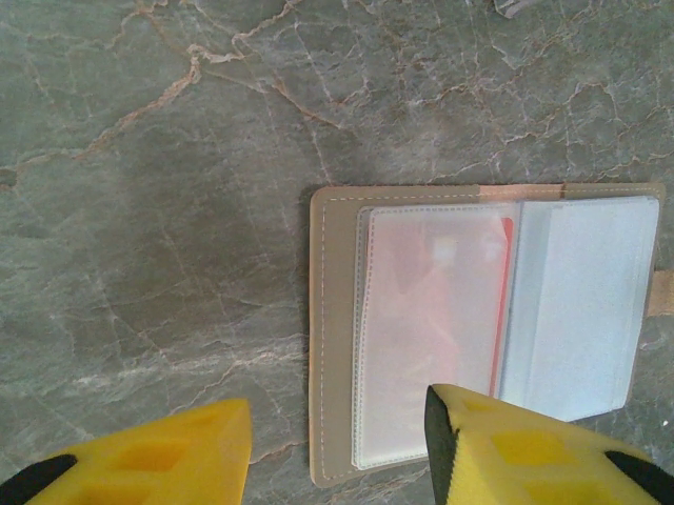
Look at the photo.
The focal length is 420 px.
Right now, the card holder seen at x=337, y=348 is 1.7 inches from the gripper tips.
